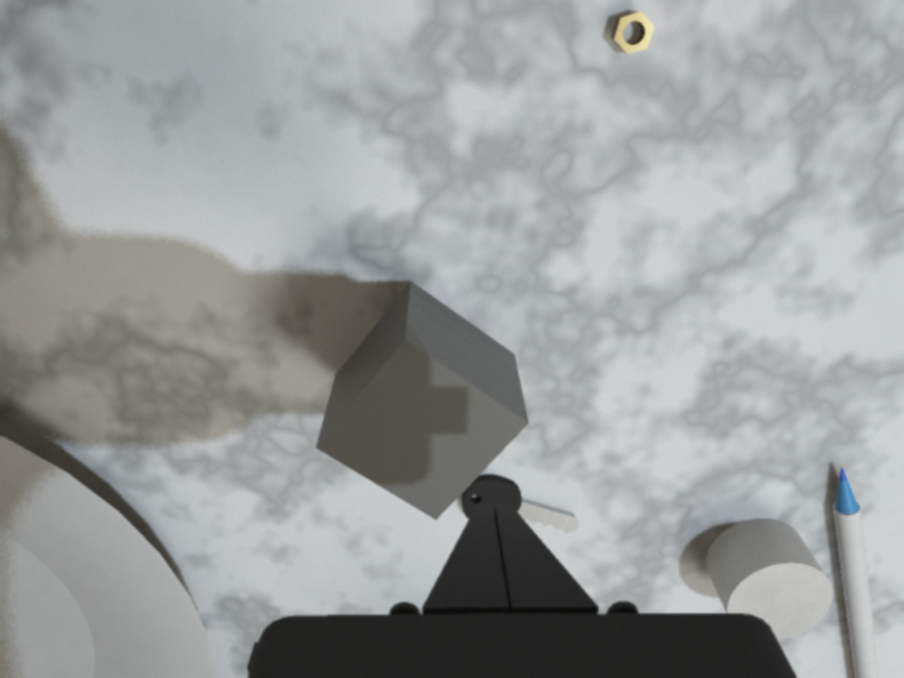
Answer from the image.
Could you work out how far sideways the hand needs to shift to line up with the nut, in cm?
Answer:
4.4 centimetres right
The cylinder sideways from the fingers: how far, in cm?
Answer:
10.5 centimetres right
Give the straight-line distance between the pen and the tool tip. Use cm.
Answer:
approximately 19.6 centimetres
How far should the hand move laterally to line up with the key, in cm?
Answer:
1.3 centimetres right
